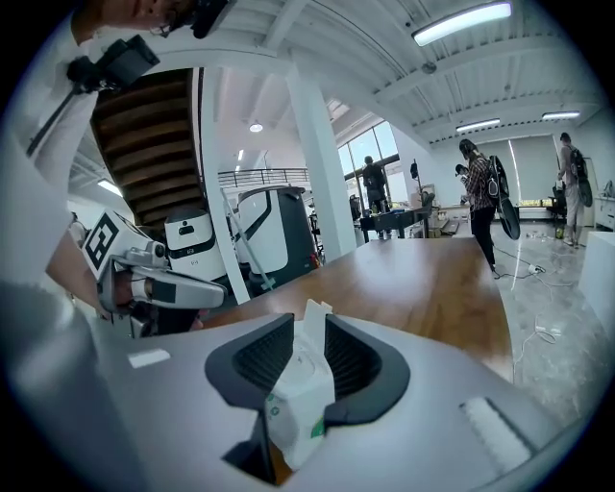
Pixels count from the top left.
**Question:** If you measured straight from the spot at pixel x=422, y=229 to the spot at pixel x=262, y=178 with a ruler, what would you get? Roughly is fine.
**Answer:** 6.7 m.

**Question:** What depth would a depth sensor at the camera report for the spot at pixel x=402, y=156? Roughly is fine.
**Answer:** 4.5 m.

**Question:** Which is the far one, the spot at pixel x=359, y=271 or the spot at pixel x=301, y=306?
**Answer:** The spot at pixel x=359, y=271.

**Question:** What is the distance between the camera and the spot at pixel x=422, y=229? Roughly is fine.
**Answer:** 2.5 m.

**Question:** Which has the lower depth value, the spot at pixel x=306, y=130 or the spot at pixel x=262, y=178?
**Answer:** The spot at pixel x=306, y=130.

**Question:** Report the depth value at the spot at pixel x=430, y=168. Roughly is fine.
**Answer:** 3.8 m.

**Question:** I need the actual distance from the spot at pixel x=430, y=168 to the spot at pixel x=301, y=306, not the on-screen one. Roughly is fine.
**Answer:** 6.0 m.

